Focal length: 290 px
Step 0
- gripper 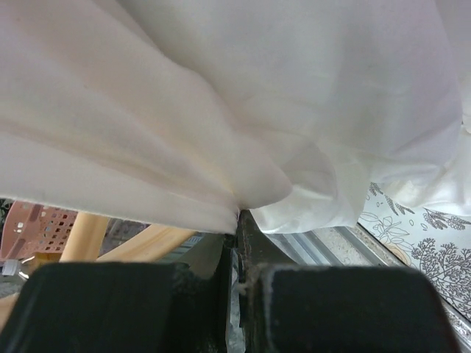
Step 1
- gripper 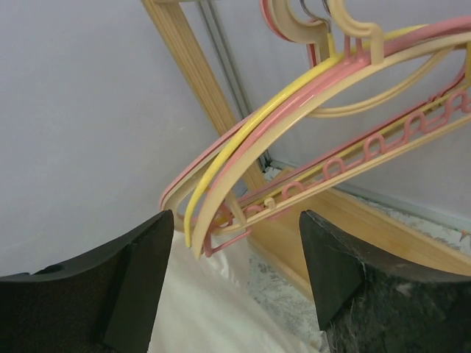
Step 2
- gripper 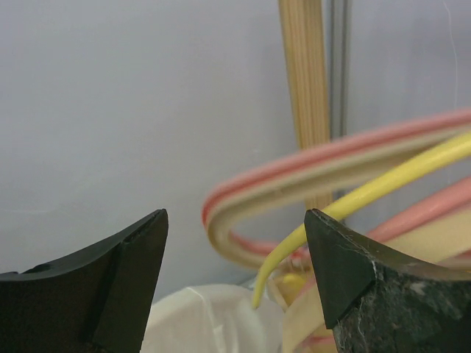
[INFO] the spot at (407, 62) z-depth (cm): 44
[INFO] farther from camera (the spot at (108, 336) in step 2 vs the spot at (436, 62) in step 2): spot at (436, 62) in step 2
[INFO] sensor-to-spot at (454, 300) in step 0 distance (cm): 23
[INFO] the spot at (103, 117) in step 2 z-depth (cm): 42
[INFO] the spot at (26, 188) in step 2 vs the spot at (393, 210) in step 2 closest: spot at (26, 188) in step 2
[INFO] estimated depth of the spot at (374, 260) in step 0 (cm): 28
